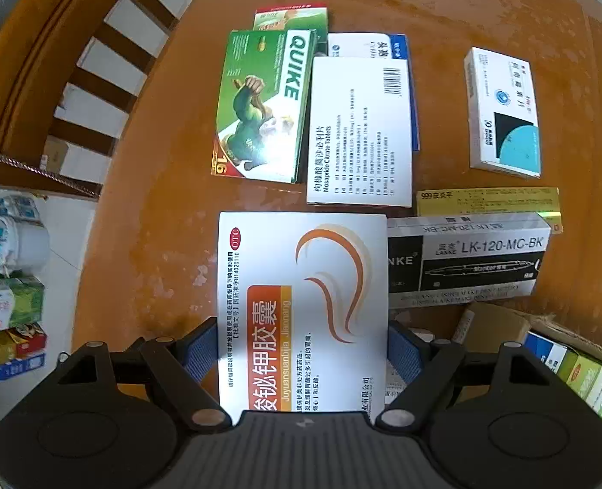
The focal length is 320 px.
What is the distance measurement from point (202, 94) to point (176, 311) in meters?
0.210

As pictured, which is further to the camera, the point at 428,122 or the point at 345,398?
the point at 428,122

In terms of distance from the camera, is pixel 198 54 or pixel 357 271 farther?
pixel 198 54

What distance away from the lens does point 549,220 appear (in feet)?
0.690

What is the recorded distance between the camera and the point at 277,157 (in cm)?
23.5

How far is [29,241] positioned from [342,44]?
1507mm

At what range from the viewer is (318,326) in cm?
12.1

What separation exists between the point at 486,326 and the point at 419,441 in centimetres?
19.3

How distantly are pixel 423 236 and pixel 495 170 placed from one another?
107mm

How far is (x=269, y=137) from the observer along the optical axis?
0.235 m

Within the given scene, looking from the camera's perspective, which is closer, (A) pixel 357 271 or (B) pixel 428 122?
(A) pixel 357 271

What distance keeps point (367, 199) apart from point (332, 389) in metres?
0.134

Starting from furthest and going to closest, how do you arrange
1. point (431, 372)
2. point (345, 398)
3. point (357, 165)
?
point (357, 165)
point (345, 398)
point (431, 372)

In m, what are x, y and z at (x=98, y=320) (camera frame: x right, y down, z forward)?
(-0.224, 0.082, 0.298)

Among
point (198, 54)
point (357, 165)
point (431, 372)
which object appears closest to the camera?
point (431, 372)

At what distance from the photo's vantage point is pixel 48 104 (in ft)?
1.093

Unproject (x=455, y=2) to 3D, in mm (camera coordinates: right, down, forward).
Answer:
(162, -258, 240)

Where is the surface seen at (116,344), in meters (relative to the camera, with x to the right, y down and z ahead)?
(-0.198, 0.105, 0.293)

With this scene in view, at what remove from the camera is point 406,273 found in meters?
0.214

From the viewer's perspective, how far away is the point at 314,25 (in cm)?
24.7

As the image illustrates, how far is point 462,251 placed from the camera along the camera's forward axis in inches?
7.80

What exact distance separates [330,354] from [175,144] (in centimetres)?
25.1

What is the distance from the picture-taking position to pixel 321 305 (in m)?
0.122
